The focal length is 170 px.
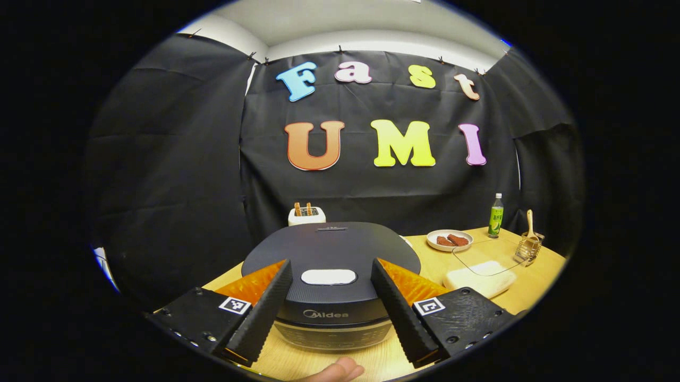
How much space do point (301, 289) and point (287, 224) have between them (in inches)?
30.13

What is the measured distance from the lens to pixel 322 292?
11.9 centimetres

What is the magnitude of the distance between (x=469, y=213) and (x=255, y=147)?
1.266 m

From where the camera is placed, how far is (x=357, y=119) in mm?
800

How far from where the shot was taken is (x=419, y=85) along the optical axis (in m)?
0.748

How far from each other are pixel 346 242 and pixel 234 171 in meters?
0.820

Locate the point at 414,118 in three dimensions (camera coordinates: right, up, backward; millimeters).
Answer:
(417, 468, -776)

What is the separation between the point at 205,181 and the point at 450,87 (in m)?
1.545

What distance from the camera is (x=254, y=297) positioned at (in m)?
0.078

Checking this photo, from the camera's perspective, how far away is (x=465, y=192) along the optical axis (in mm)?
756

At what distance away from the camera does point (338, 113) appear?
804 mm

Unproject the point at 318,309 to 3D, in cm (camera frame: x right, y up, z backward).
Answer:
(-1.6, -10.6, -10.6)

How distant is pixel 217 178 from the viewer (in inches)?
26.81

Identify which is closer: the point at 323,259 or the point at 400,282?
the point at 400,282

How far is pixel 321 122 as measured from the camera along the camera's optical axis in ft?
2.647

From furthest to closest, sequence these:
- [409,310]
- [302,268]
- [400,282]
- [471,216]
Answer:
[471,216]
[302,268]
[400,282]
[409,310]

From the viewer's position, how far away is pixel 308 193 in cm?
81.1

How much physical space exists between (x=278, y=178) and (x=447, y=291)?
83.9 cm

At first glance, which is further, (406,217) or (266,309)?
(406,217)

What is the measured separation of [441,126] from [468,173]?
13.47 inches

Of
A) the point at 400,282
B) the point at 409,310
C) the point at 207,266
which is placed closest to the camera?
the point at 409,310

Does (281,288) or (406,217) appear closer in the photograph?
(281,288)

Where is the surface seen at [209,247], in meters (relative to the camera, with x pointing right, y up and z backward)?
(-0.624, -0.297, -0.605)
